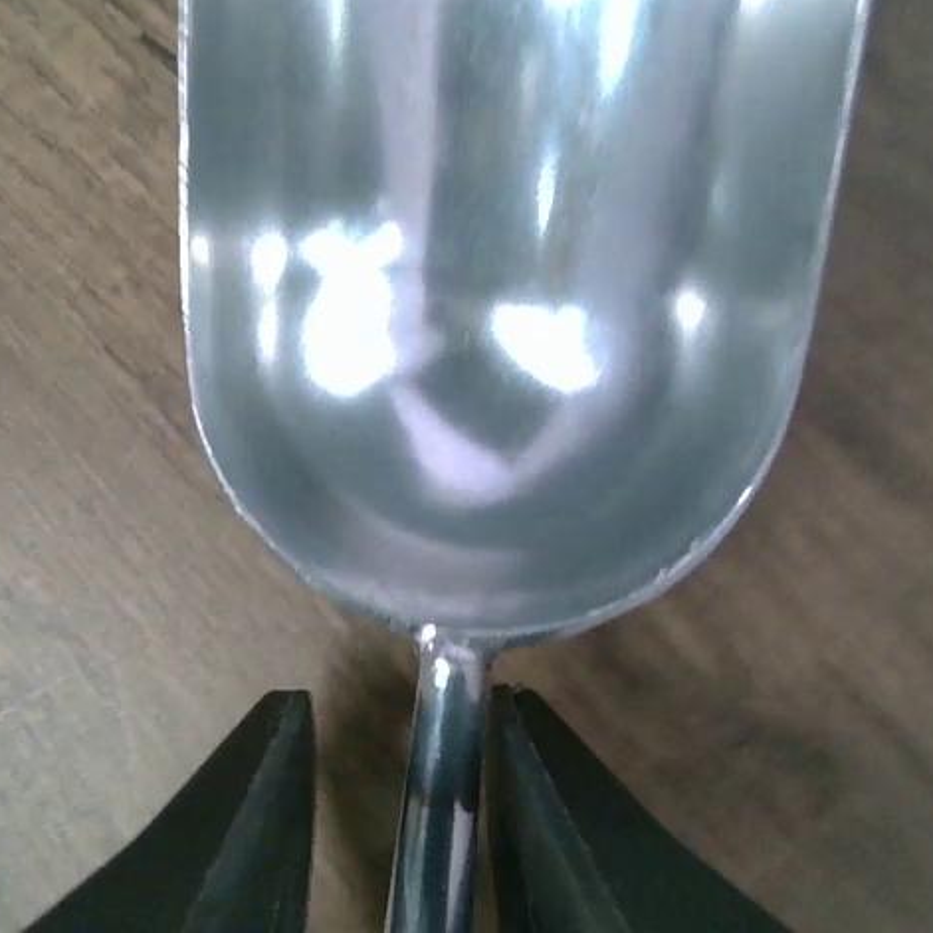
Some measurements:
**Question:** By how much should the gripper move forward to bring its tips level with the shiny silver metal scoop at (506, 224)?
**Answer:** Approximately 4 cm.

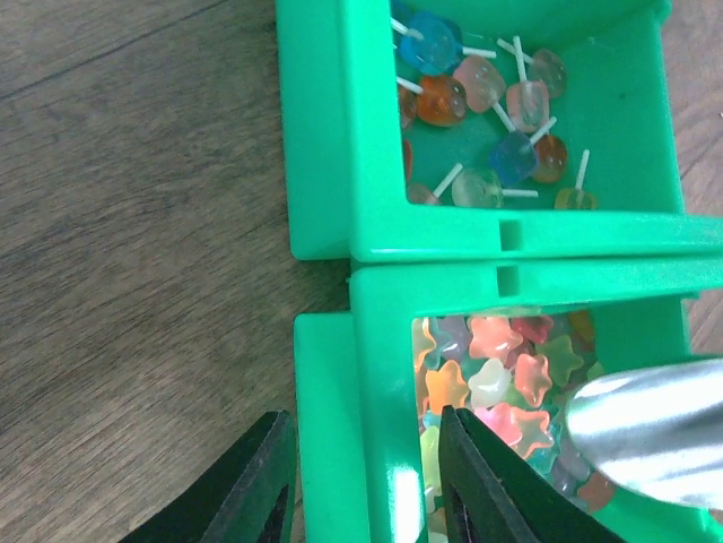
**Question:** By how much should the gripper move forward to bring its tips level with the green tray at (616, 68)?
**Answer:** Approximately 15 cm.

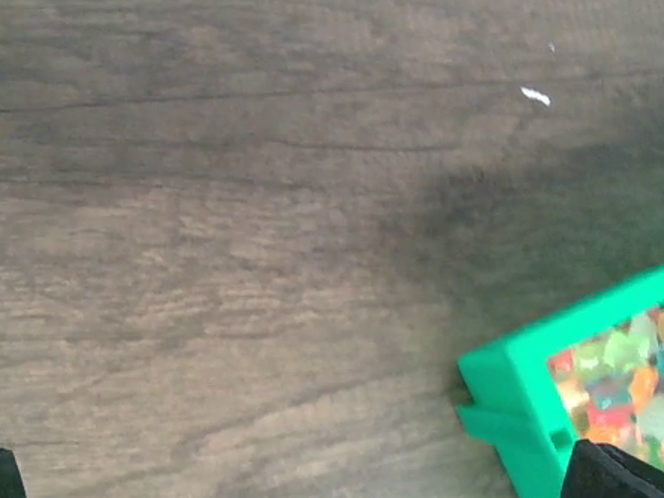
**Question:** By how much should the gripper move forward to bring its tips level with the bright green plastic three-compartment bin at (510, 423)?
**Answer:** Approximately 10 cm.

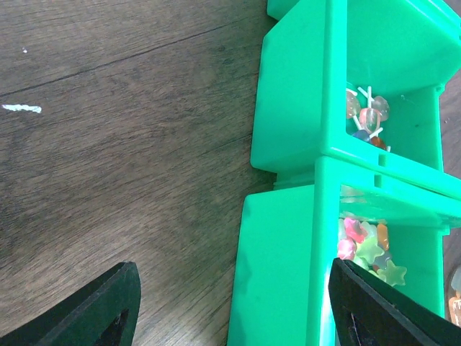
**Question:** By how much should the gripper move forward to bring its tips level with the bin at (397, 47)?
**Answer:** Approximately 15 cm.

